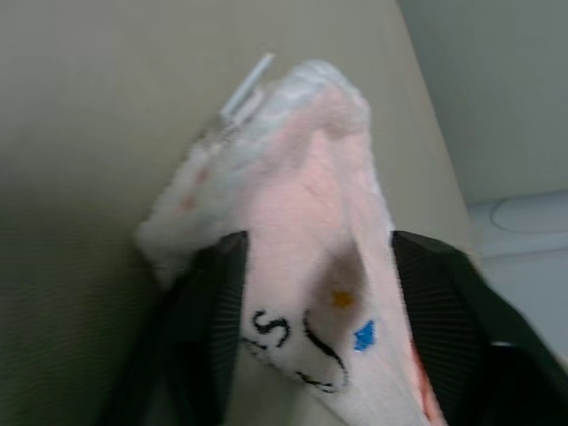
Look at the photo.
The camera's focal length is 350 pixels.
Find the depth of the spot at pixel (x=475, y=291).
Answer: 68 mm.
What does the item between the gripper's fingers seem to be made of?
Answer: soft, fuzzy fabric
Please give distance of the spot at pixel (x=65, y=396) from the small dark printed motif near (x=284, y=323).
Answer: 55 mm.
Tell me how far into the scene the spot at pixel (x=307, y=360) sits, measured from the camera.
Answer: 107 mm.
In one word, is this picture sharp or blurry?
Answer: blurry
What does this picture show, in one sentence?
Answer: A pale pink and white cloth with printed lettering and star shapes lies on a plain surface between two dark gripper fingers.
